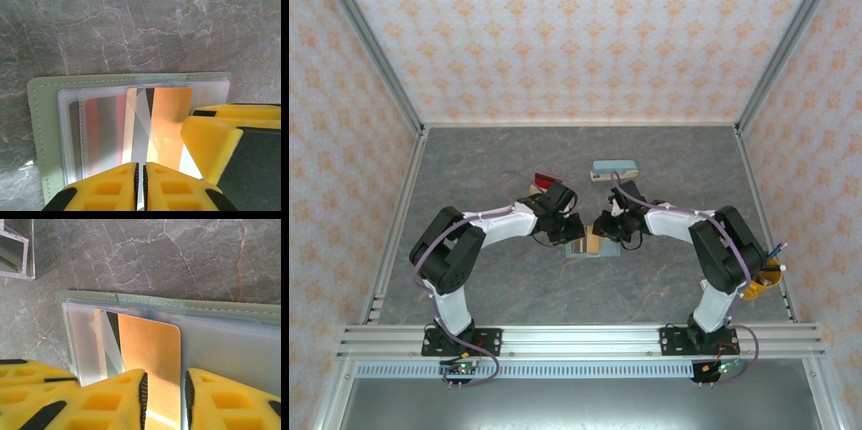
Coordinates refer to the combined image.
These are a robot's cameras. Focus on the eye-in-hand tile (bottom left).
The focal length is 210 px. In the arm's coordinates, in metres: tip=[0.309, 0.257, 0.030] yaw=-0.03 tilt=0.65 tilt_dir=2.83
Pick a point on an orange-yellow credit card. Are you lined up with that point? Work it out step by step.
Orange-yellow credit card: at (150, 343)
Spot straight below the gripper: (177, 368)
Error right in the picture ~ -0.016 m
Error up in the picture ~ 0.009 m
Picture right, in the arm's axes = (cos(yaw), sin(yaw)) = (cos(-0.03), sin(-0.03)) = (1.000, -0.030)
Picture up, in the arm's axes = (-sin(yaw), cos(yaw)) = (0.030, 1.000)
Move = error right * picture right + error up * picture up = -0.016 * (1.000, -0.030) + 0.009 * (0.030, 1.000) = (-0.016, 0.009) m
Target = tip + move = (0.309, 0.257) + (-0.016, 0.009) = (0.293, 0.266) m
Length of the move = sqrt((-0.016)**2 + 0.009**2) = 0.018 m
Lined up (within 0.02 m)? 0.018 < 0.02, so yes
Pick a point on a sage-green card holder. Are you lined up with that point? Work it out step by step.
Sage-green card holder: at (251, 311)
Spot straight below the gripper: (177, 368)
Error right in the picture ~ 0.028 m
Error up in the picture ~ 0.033 m
Picture right, in the arm's axes = (cos(yaw), sin(yaw)) = (cos(-0.03), sin(-0.03)) = (1.000, -0.030)
Picture up, in the arm's axes = (-sin(yaw), cos(yaw)) = (0.030, 1.000)
Move = error right * picture right + error up * picture up = 0.028 * (1.000, -0.030) + 0.033 * (0.030, 1.000) = (0.029, 0.032) m
Target = tip + move = (0.309, 0.257) + (0.029, 0.032) = (0.338, 0.289) m
Length of the move = sqrt(0.029**2 + 0.032**2) = 0.043 m
Lined up (within 0.02 m)? 0.043 >= 0.02, so no
